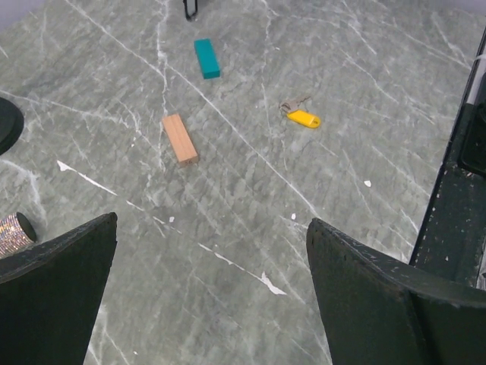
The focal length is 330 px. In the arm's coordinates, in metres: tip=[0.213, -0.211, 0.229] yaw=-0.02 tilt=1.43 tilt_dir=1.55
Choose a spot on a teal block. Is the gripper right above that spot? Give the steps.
Teal block: at (207, 61)
Where the gripper would land: (221, 311)
Gap right in the picture ≈ -0.024 m
Gap up in the picture ≈ 0.354 m
Picture right, in the arm's axes = (cos(yaw), sin(yaw)) = (cos(-0.02), sin(-0.02)) = (1.000, -0.020)
Picture up, in the arm's axes = (-sin(yaw), cos(yaw)) = (0.020, 1.000)
Move = gap right × picture right + gap up × picture up = -0.024 × (1.000, -0.020) + 0.354 × (0.020, 1.000) = (-0.017, 0.354) m
Target = tip + move = (0.213, -0.211) + (-0.017, 0.354) = (0.196, 0.143) m
Distance to move = √((-0.017)² + 0.354²) = 0.354 m
Lined up (within 0.02 m)? 0.354 ≥ 0.02, so no
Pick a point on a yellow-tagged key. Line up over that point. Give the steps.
Yellow-tagged key: at (301, 117)
Where the gripper would land: (221, 311)
Gap right in the picture ≈ 0.108 m
Gap up in the picture ≈ 0.252 m
Picture right, in the arm's axes = (cos(yaw), sin(yaw)) = (cos(-0.02), sin(-0.02)) = (1.000, -0.020)
Picture up, in the arm's axes = (-sin(yaw), cos(yaw)) = (0.020, 1.000)
Move = gap right × picture right + gap up × picture up = 0.108 × (1.000, -0.020) + 0.252 × (0.020, 1.000) = (0.113, 0.250) m
Target = tip + move = (0.213, -0.211) + (0.113, 0.250) = (0.326, 0.039) m
Distance to move = √(0.113² + 0.250²) = 0.274 m
Lined up already (within 0.02 m)? 0.274 ≥ 0.02, so no
